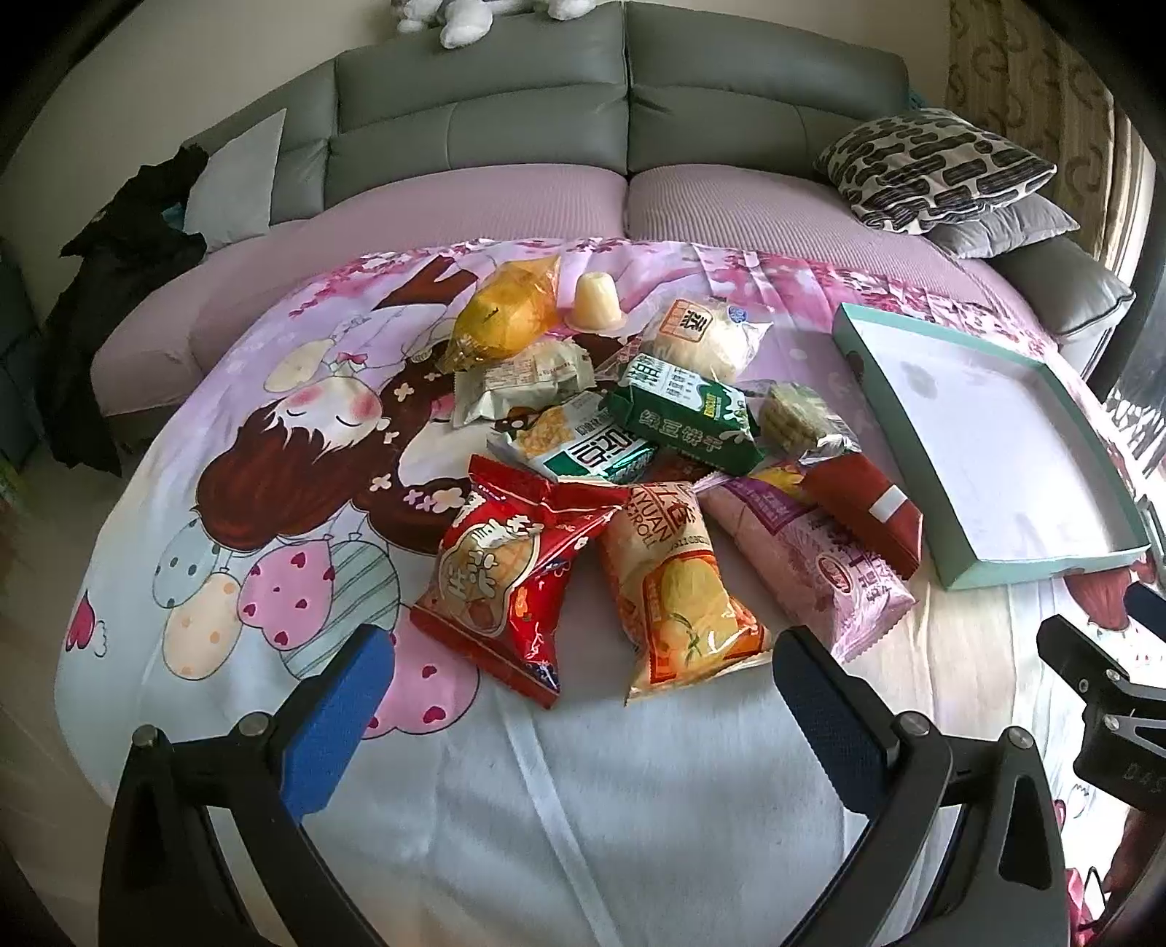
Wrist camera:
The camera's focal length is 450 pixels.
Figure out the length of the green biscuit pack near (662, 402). Around 6.6 cm.
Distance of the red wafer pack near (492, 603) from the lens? Around 14.9 cm.
